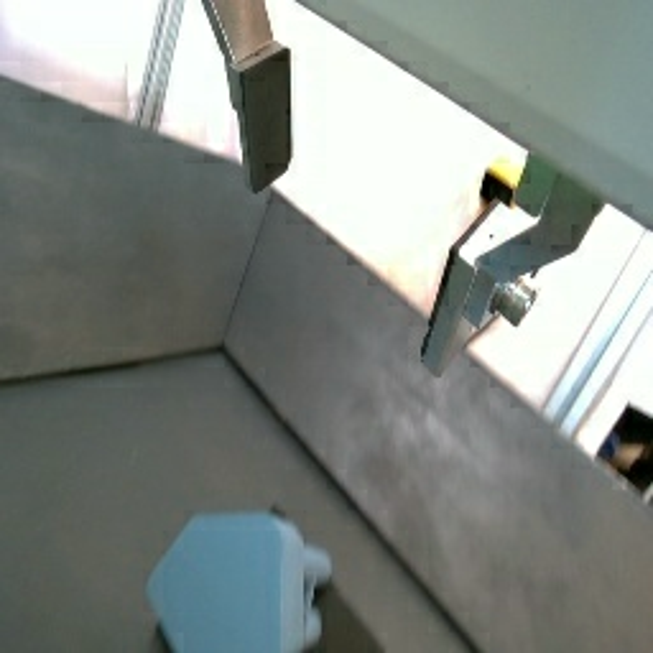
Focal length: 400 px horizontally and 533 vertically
From the camera's viewpoint, the farther of the surface at [220, 598] and the surface at [485, 299] is the surface at [220, 598].
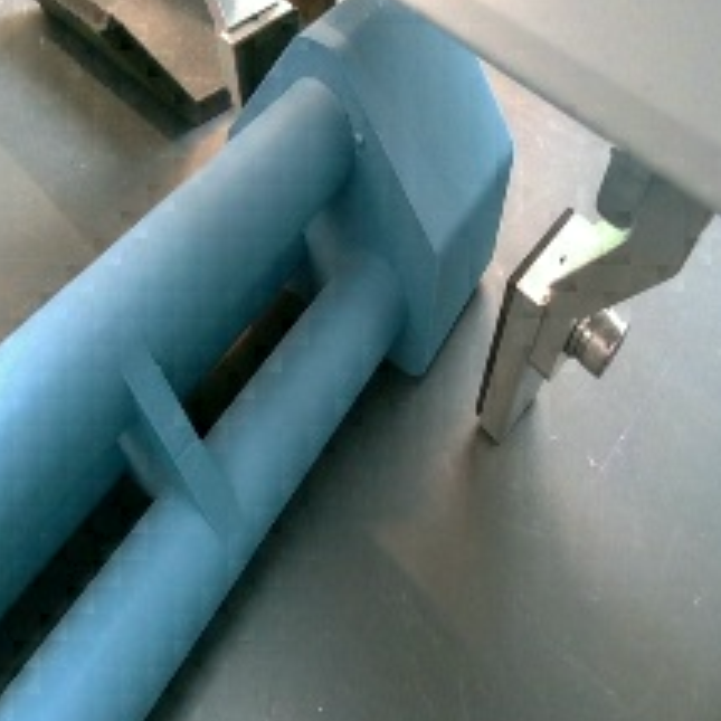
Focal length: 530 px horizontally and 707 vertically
From the camera's viewpoint, the farther of the surface at [699, 343] and the surface at [316, 78] is the surface at [699, 343].
